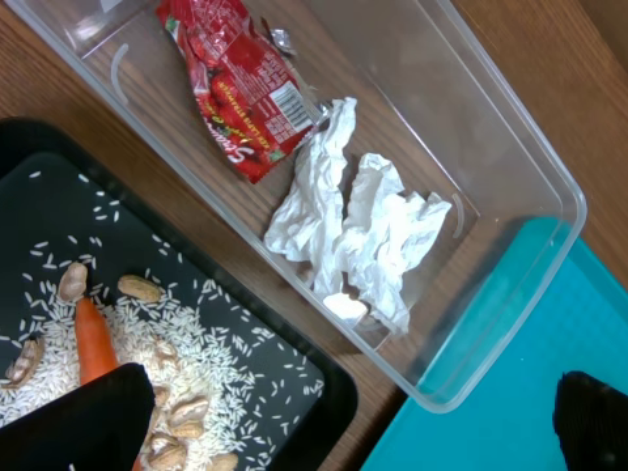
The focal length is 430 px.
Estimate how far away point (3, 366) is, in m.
0.244
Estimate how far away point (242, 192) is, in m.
0.301
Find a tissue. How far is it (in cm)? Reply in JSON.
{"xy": [305, 228], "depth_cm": 29.7}
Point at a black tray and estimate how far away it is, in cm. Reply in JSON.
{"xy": [17, 148], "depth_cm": 24.8}
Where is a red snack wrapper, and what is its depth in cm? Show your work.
Position in the image: (250, 100)
Opposite edges: (197, 100), (274, 48)
Apparent size = √((274 − 197)² + (100 − 48)²) = 93 px
True size ≈ 6.2 cm
Depth = focal length × true size / apparent size = 430 × 6.2 / 93 = 28.7 cm
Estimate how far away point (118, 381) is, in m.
0.083
